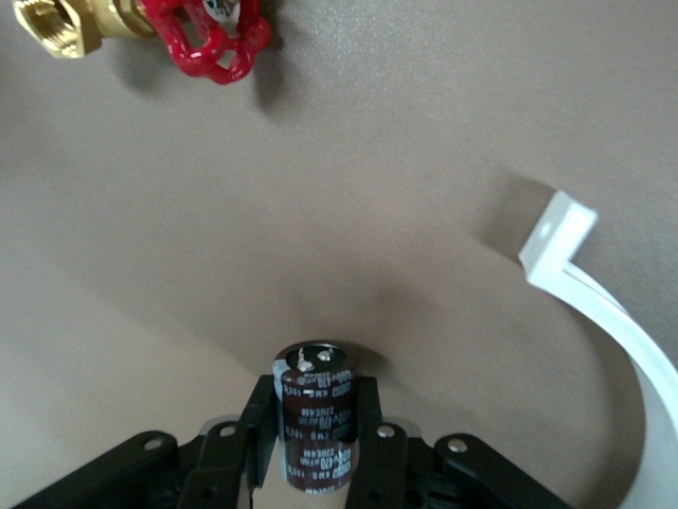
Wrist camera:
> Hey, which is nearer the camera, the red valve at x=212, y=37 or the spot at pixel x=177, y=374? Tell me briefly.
It looks like the red valve at x=212, y=37 is nearer.
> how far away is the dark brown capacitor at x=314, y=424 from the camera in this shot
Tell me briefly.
Roughly 5.4 in.
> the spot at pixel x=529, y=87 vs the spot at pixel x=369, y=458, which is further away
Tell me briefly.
The spot at pixel x=529, y=87 is further away.
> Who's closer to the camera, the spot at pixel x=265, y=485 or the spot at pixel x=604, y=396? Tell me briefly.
The spot at pixel x=604, y=396, it seems.
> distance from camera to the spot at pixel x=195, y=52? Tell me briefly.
Estimated at 4.4 in.
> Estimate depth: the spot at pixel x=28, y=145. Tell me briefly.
Estimated at 7.2 in.
